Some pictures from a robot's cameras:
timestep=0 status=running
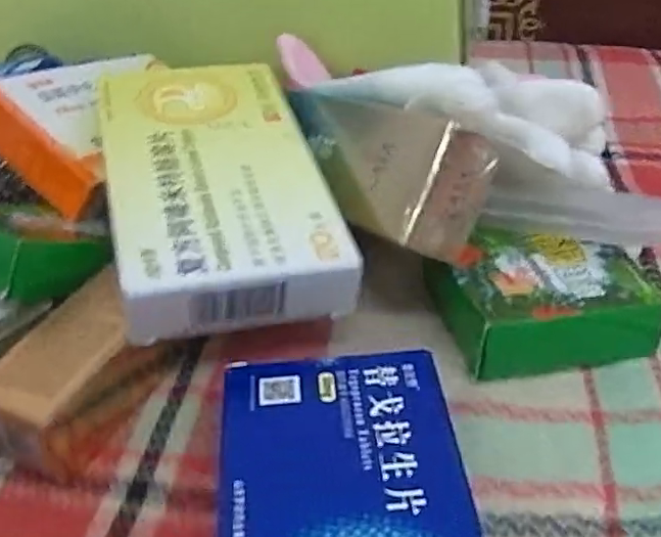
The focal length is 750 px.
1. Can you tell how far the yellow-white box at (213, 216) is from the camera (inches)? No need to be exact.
Estimated at 8 in.
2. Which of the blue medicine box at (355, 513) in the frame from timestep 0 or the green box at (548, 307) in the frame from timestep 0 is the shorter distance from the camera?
Closer: the blue medicine box
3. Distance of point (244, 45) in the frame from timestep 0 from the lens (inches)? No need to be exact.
Roughly 14 in from the viewpoint.
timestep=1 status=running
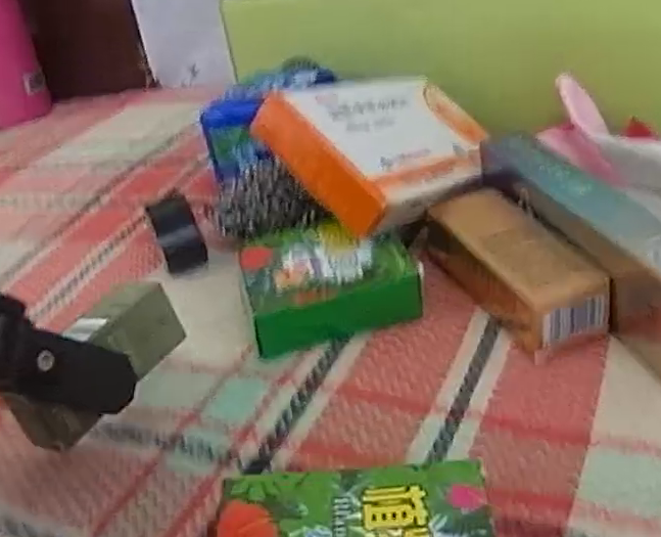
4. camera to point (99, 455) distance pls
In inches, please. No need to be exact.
I'd say 9 in.
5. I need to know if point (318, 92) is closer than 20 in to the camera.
Yes
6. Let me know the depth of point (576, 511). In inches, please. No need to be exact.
Depth: 7 in.
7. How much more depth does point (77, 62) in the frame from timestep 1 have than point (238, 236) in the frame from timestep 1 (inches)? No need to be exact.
Looks like 13 in.
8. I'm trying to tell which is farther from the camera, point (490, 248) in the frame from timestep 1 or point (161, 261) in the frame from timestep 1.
Point (161, 261) in the frame from timestep 1 lies farther out.
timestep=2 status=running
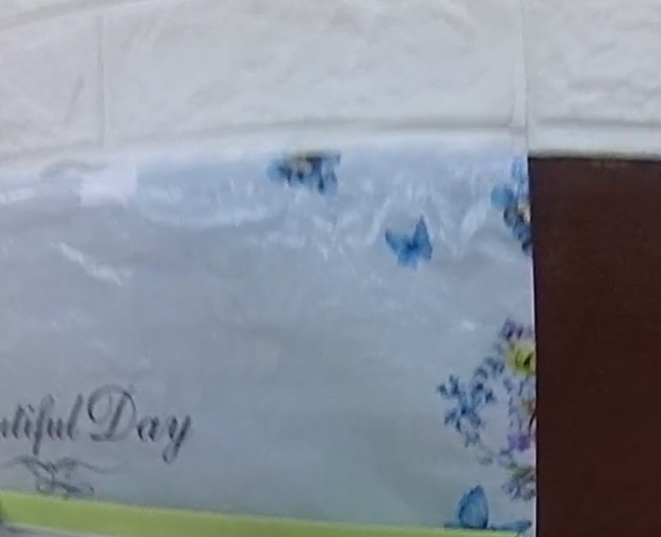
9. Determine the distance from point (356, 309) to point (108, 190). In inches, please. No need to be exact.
5 in
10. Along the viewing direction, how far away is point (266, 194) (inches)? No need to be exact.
Maybe 13 in.
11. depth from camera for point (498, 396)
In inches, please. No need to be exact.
Estimated at 12 in.
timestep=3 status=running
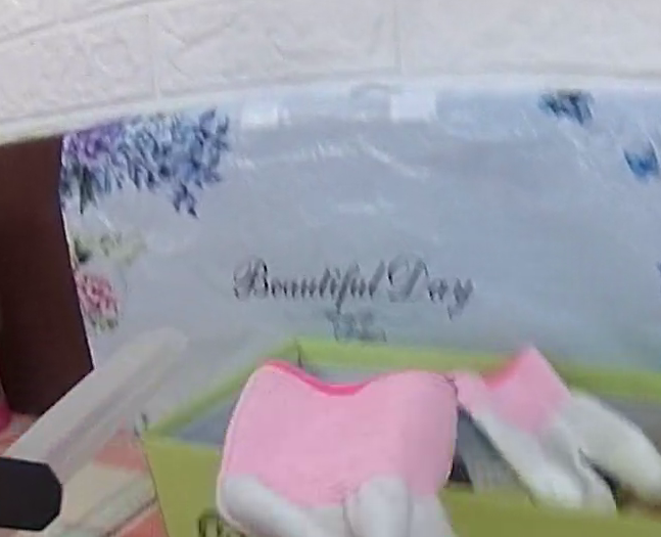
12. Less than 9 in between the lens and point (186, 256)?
No
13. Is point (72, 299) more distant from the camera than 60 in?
No
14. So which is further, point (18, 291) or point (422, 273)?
Probably point (18, 291).
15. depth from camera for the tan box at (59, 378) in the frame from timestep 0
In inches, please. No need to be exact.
I'd estimate 8 in.
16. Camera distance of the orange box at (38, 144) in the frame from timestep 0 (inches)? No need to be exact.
It's roughly 10 in from the lens.
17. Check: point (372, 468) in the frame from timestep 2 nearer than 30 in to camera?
Yes
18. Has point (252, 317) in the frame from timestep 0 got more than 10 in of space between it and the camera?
No
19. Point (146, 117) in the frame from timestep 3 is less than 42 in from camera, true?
Yes
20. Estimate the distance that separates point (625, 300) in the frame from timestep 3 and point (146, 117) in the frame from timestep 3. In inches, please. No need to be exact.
14 in
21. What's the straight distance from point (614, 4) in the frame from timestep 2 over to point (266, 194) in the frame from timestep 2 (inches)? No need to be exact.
Somewhere around 7 in.
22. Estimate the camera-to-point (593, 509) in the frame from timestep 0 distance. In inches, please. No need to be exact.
Looks like 7 in.
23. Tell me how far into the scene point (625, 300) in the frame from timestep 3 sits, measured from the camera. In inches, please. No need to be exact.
Around 17 in.
